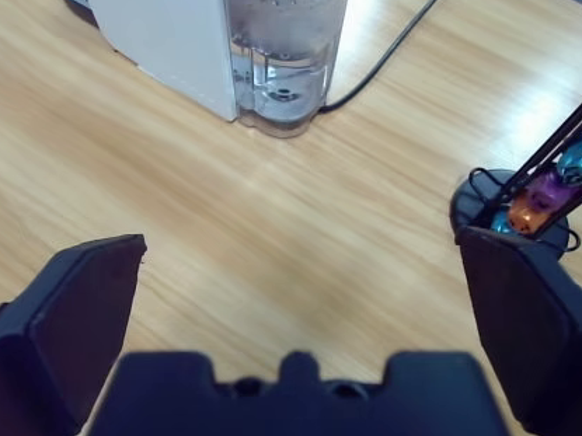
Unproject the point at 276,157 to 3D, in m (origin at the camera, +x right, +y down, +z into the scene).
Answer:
(-0.014, -0.059, 0.422)

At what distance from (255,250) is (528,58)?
0.396 m

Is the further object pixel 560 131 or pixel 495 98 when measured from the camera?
pixel 495 98

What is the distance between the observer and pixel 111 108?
0.440 metres

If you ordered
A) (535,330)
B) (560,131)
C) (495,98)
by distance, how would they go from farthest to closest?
(495,98), (560,131), (535,330)

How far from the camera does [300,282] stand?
1.188 feet

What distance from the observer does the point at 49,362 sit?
74mm

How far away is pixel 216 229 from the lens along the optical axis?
38.2cm

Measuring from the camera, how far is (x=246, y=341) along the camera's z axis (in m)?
0.336

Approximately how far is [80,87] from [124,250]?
1.351ft

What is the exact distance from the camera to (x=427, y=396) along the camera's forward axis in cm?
5.2

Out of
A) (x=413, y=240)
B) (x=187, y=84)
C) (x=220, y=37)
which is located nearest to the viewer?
(x=220, y=37)

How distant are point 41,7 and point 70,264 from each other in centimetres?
53.7

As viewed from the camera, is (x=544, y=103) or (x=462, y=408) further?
(x=544, y=103)

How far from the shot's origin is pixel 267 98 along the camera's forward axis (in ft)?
1.285

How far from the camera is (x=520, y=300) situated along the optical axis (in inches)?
3.35

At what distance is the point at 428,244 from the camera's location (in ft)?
1.262

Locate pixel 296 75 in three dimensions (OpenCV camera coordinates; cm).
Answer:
(0.5, -12.0, 36.4)

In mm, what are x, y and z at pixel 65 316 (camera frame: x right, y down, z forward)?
(-44, 19, 81)

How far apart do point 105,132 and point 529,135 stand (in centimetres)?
43.8

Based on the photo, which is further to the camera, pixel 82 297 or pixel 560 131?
pixel 560 131

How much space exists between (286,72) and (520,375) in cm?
32.0

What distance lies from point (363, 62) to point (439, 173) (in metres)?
0.159
